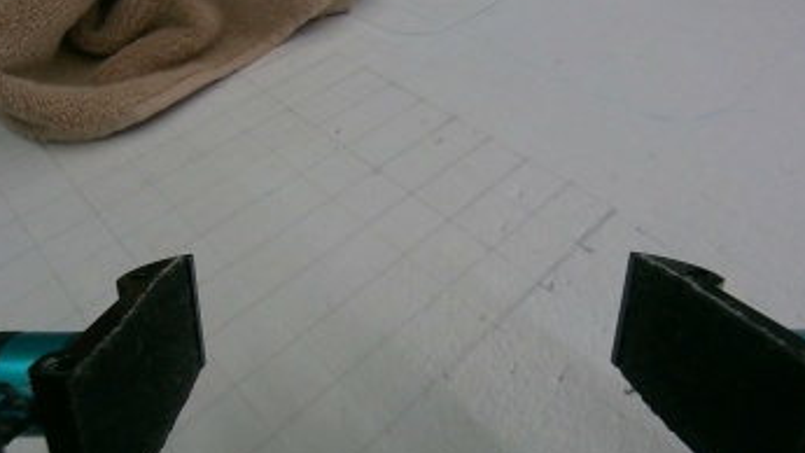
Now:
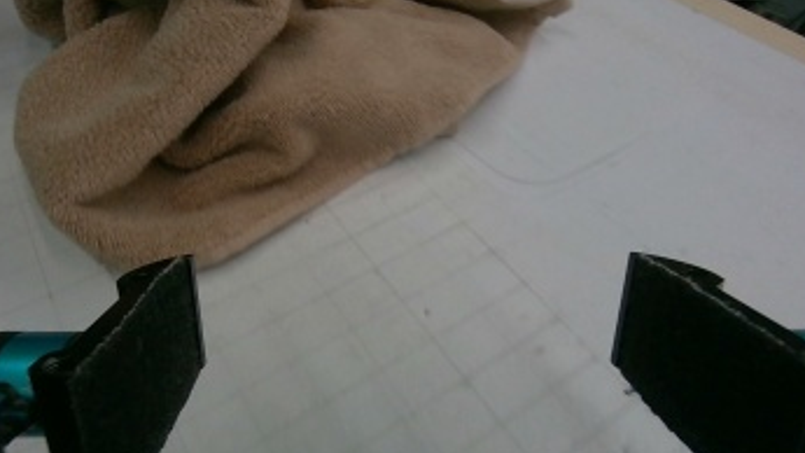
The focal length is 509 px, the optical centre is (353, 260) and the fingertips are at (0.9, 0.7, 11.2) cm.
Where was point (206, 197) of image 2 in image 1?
[125, 74]
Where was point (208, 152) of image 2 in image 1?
[121, 33]
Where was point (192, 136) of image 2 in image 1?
[103, 20]
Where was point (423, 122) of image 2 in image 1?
out of view
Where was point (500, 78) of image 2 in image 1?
out of view
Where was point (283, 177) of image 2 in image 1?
[196, 52]
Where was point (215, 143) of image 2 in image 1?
[126, 22]
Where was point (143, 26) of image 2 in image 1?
out of view
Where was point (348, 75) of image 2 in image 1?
out of view
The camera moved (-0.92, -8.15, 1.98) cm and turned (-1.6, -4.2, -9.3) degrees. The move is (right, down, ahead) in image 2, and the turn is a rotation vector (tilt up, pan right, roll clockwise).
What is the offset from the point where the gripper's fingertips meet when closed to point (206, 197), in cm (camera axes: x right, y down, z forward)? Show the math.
In image 1: (125, 74)
Lens distortion: small
With the camera's turn undone = (125, 74) rotated by (1.6, 4.2, 9.3) degrees = (199, 32)
Shift in y = 32 − 197 = -165 px
Pixels from centre = 32 − 260 = -228 px
Depth = (focal length × move down − pixels from centre × move ahead) ÷ shift = (509 × (-8.15) − (-228) × 1.98) ÷ (-165) = (-4148.35 − (-451.44)) ÷ (-165) = -3696.91 ÷ (-165) = 22.4 cm
Right of the camera = (x − centre x) × depth ÷ focal length = (206 − 353) × 22.4 ÷ 509 = -6.5 cm
Down from the camera = (y − centre y) × depth ÷ focal length = (197 − 260) × 22.4 ÷ 509 = -2.8 cm
Offset = (right, down, depth) − fingertips = (-6.5, -2.8, 22.4) − (0.9, 0.7, 11.2) = (-7.4, -3.5, 11.2) cm
Between the fingers? no
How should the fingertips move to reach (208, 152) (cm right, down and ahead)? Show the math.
In image 1: (121, 33)
Lens distortion: small
With the camera's turn undone = (121, 33) rotated by (1.6, 4.2, 9.3) degrees = (201, -9)
Shift in y = -9 − 152 = -161 px
Pixels from centre = -9 − 260 = -269 px
Depth = (focal length × move down − pixels from centre × move ahead) ÷ shift = (509 × (-8.15) − (-269) × 1.98) ÷ (-161) = (-4148.35 − (-532.62)) ÷ (-161) = -3615.73 ÷ (-161) = 22.5 cm
Right of the camera = (x − centre x) × depth ÷ focal length = (208 − 353) × 22.5 ÷ 509 = -6.4 cm
Down from the camera = (y − centre y) × depth ÷ focal length = (152 − 260) × 22.5 ÷ 509 = -4.8 cm
Offset = (right, down, depth) − fingertips = (-6.4, -4.8, 22.5) − (0.9, 0.7, 11.2) = (-7.3, -5.5, 11.3) cm
Between the fingers? no
